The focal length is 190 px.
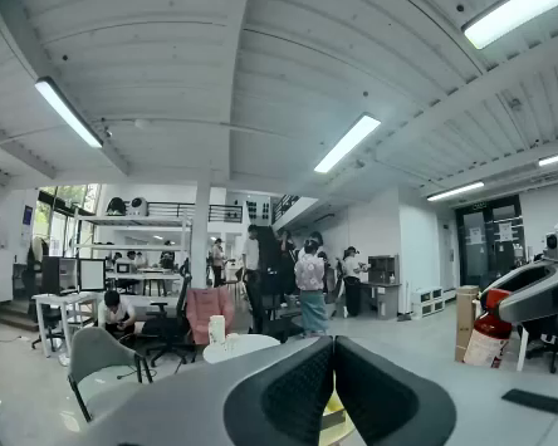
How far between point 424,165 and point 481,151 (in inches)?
39.54

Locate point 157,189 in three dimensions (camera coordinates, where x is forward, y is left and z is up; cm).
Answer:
(745.3, 487.8, 138.6)

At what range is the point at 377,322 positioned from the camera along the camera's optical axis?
2.963 metres

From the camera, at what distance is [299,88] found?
1.719 m

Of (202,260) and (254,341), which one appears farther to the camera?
(202,260)

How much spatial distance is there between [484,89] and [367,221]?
3.532 meters

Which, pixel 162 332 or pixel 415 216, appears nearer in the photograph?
pixel 162 332

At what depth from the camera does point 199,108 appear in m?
2.062

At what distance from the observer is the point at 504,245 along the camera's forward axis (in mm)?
2449

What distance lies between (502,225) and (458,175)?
2.074 m

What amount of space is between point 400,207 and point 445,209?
6.247ft

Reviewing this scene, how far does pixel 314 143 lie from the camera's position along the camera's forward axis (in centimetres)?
259.7

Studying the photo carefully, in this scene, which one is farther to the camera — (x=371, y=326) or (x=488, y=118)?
(x=371, y=326)

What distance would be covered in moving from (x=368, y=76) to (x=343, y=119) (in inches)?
25.75

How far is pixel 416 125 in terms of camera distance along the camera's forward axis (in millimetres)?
1757

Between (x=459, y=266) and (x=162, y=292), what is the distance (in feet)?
26.306

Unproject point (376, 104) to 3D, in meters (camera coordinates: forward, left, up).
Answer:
(1.715, -0.967, 1.317)

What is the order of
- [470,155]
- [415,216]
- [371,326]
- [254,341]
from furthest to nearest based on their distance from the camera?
1. [415,216]
2. [371,326]
3. [470,155]
4. [254,341]

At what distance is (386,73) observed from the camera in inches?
52.02

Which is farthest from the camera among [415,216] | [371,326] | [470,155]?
[415,216]

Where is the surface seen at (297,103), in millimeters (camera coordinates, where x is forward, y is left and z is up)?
(1920, -140, 1295)

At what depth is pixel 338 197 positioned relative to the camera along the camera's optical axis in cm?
403.0

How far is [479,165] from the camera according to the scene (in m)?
2.139
